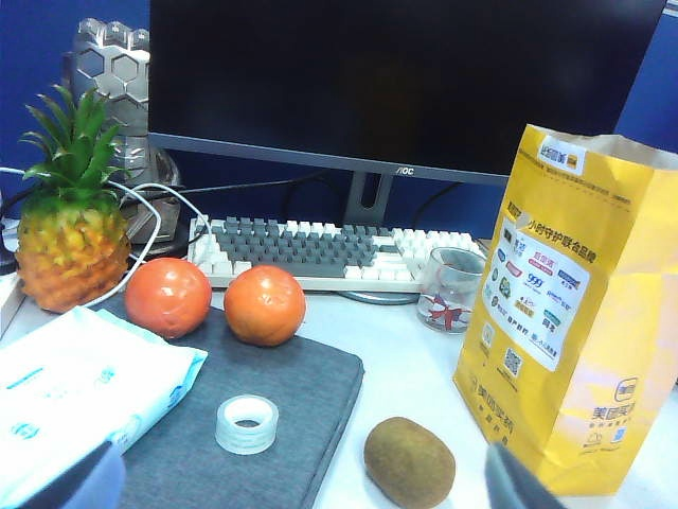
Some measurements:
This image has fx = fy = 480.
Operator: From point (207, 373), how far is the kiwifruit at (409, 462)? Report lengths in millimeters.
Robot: 193 mm
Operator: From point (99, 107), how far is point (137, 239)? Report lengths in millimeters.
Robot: 175 mm
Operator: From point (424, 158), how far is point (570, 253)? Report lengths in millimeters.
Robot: 309 mm
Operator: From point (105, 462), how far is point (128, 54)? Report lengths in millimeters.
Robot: 553 mm
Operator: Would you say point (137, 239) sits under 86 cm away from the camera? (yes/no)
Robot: yes
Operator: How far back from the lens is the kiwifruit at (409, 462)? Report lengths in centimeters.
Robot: 35.8 cm
